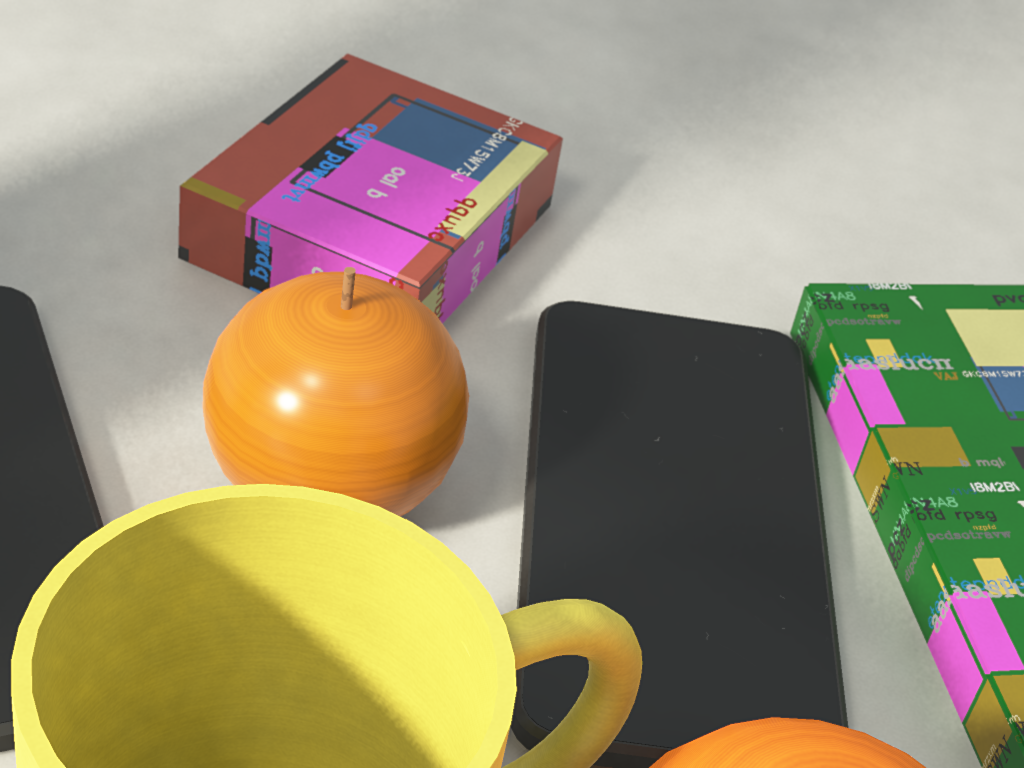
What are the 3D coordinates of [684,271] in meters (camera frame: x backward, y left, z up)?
(-0.517, -0.050, 0.033)

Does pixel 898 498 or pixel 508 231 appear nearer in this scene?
pixel 898 498

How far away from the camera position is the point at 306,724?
1.141 ft

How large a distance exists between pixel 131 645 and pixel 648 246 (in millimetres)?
249

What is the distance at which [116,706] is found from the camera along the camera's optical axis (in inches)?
12.77

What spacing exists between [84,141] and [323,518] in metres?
0.252

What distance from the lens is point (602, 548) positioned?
16.32 inches

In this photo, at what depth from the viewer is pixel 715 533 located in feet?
1.390

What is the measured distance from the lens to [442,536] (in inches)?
16.60

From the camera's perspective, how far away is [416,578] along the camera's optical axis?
1.015 feet

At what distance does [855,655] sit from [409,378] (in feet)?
0.404

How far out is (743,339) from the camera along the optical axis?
0.483m

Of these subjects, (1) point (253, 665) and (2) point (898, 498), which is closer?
(1) point (253, 665)

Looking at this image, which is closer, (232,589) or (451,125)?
(232,589)

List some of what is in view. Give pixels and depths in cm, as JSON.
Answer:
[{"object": "phone", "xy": [678, 523], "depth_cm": 42.4}]

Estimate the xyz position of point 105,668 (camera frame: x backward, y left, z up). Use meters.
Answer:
(-0.314, 0.072, -0.051)

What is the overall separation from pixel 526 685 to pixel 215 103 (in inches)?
9.71

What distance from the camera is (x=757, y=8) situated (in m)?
0.647
